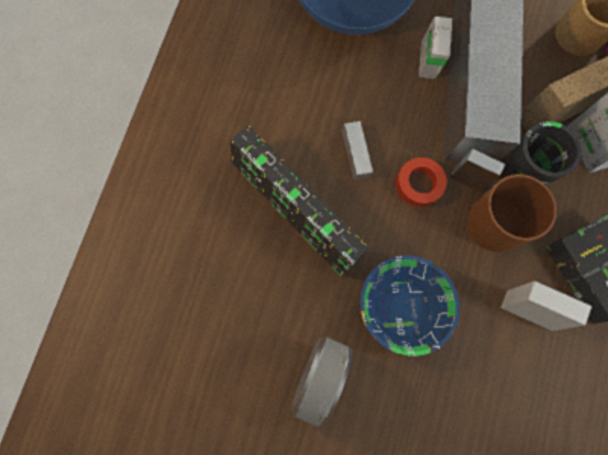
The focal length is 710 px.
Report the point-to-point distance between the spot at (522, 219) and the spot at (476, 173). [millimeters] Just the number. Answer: 84
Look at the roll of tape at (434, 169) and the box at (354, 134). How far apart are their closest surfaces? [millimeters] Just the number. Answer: 30
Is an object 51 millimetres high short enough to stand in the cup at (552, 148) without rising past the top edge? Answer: Yes
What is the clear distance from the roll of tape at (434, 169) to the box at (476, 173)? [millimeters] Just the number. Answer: 11
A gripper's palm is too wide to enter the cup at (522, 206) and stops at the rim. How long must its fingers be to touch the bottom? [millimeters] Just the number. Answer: 77
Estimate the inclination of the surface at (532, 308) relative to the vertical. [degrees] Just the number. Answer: 2
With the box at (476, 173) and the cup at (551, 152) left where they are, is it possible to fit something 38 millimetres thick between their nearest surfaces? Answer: No
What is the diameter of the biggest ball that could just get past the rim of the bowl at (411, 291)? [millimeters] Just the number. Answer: 96
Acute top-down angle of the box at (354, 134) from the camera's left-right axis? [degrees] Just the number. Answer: 78
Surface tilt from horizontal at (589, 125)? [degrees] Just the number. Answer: 90
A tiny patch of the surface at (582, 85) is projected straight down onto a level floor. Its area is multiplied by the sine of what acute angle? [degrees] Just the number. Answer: 89
